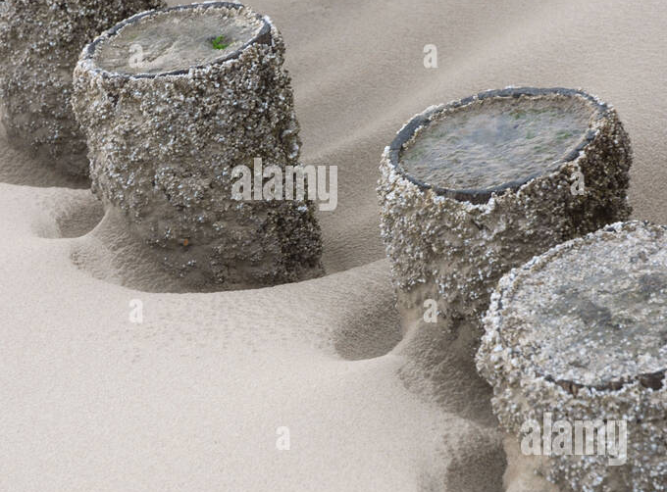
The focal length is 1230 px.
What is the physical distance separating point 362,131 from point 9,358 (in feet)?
5.27

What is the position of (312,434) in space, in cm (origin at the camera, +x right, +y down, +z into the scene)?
(-4, 34, 222)

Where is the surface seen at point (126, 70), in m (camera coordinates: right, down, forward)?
(-0.46, -0.39, 2.71)

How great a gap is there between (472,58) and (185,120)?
4.63ft

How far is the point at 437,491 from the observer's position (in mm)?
2145

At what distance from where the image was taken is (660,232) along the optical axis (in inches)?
84.5

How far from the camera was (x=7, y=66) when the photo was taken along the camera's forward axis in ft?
10.4

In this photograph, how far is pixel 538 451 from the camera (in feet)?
6.28

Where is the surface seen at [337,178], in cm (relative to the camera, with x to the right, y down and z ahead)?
(1, -20, 360)

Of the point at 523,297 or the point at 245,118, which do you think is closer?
the point at 523,297

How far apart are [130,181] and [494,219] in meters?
0.89

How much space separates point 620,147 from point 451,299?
1.43 ft

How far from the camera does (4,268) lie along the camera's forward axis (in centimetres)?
272

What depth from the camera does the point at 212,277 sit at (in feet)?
9.27

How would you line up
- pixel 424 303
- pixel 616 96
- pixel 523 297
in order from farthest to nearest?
pixel 616 96 > pixel 424 303 > pixel 523 297

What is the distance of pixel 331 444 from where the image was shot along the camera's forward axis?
7.22ft

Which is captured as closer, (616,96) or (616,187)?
(616,187)

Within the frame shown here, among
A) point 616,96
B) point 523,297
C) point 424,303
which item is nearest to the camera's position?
point 523,297

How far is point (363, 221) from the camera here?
3359mm

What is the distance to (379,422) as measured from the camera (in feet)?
7.43

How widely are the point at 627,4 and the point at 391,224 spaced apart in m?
1.59

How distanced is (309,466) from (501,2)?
229 centimetres

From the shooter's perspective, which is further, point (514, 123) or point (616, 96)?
point (616, 96)
